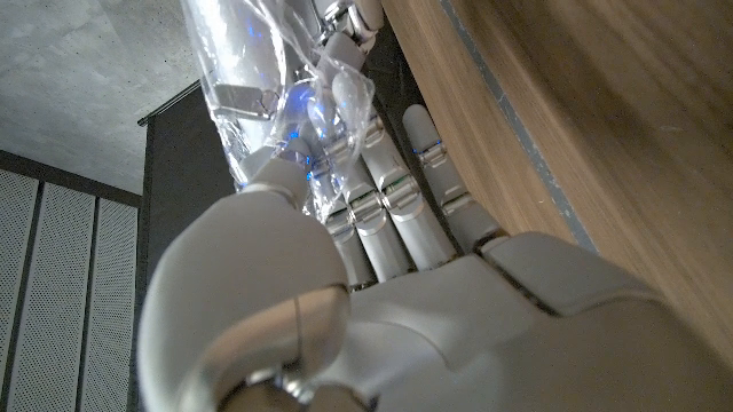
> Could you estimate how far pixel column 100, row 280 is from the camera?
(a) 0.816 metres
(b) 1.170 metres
b
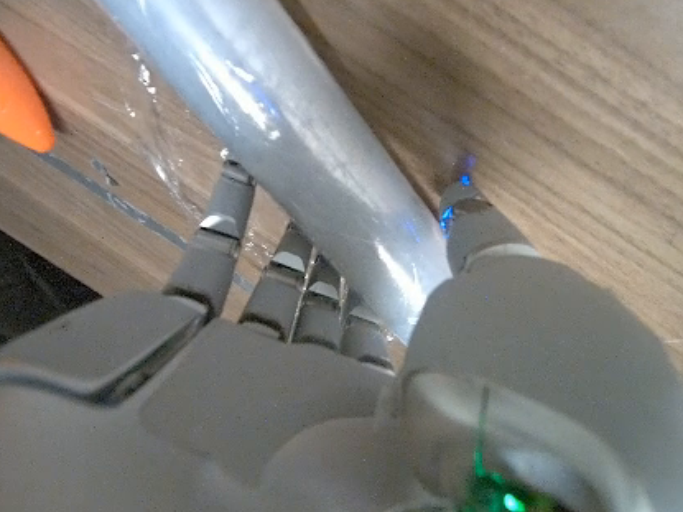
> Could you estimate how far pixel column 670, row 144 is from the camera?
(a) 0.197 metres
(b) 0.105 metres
b
